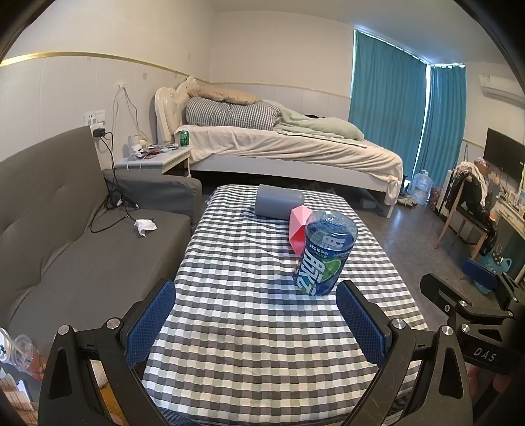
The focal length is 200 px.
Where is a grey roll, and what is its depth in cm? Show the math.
Pixel: (274, 202)
Edge pixels: (256, 199), (298, 206)
Apparent size = √((298 - 256)² + (206 - 199)²) = 43 px
Real size ≈ 9.1 cm
Distance from the camera = focal length · real size / apparent size = 200 · 9.1 / 43 = 42.3 cm
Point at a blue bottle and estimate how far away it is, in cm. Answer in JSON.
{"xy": [330, 232], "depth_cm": 23.2}
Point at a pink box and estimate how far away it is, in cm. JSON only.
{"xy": [299, 213], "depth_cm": 37.5}
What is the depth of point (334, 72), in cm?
219.9
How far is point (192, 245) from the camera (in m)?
0.36
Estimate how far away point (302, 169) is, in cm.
150.1
